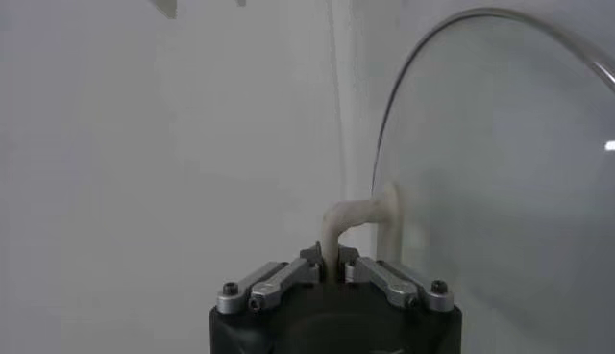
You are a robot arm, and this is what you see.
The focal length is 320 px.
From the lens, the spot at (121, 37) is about 0.447 m away.
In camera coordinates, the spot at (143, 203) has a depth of 0.485 m.
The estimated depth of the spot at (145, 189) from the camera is 0.482 m.
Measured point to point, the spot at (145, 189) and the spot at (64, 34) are 0.244 m apart.
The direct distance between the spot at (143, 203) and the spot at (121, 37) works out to 0.242 m.
